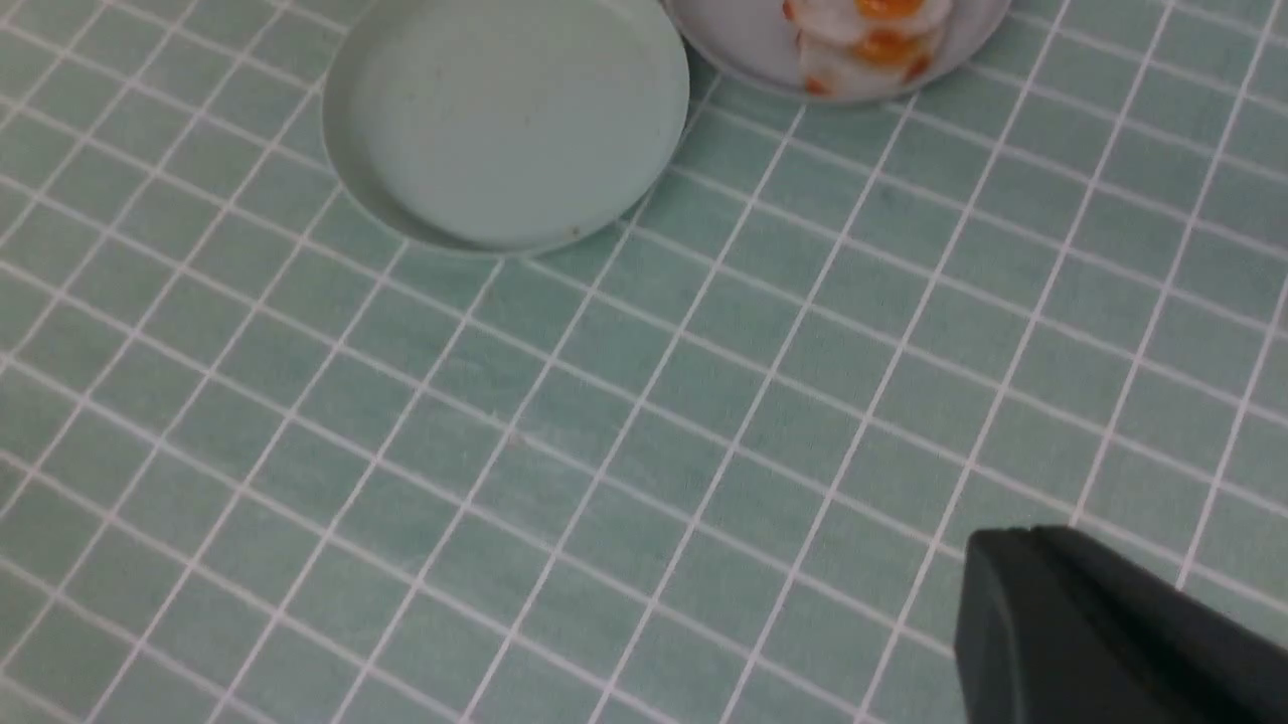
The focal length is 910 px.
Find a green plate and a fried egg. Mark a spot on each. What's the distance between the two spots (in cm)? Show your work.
Green plate: at (507, 102), depth ≈ 48.7 cm
Fried egg: at (838, 76), depth ≈ 46.5 cm
Difference in the image plane ≈ 17.2 cm
Depth difference = 48.7 − 46.5 = 2.2 cm
Total distance = √(difference in the image plane² + depth difference²) = √(17.2² + 2.2²) = 17.3 cm
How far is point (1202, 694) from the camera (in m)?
0.08
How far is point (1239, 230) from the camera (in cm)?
43.8
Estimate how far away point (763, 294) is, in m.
0.45
